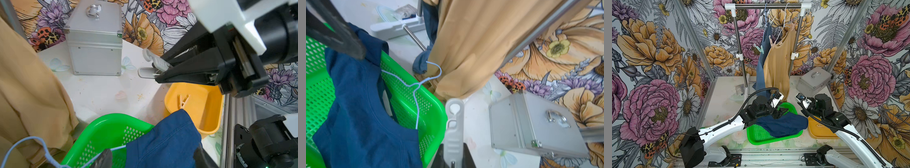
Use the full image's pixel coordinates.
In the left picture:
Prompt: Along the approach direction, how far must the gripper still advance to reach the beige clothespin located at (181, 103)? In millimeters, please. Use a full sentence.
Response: Along the gripper's pointing direction, the beige clothespin located at (181, 103) lies ahead of the fingertips by 321 millimeters.

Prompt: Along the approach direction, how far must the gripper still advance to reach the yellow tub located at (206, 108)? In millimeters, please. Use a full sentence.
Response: Along the gripper's pointing direction, the yellow tub located at (206, 108) lies ahead of the fingertips by 327 millimeters.

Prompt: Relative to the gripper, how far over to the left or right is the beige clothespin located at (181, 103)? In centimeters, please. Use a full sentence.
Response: Relative to the jaws, the side-to-side position of the beige clothespin located at (181, 103) is 9 centimeters right.

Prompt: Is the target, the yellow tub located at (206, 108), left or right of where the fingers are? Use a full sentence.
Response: To reach the yellow tub located at (206, 108), the hand has to go right.

